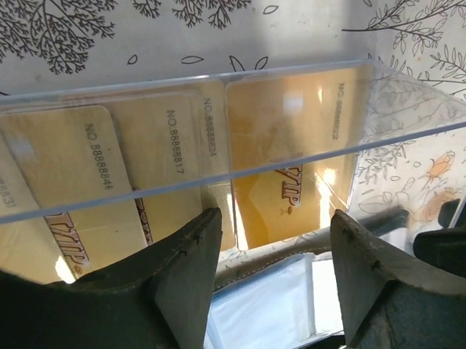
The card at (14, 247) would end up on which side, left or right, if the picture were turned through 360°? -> left
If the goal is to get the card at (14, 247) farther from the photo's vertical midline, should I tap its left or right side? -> right
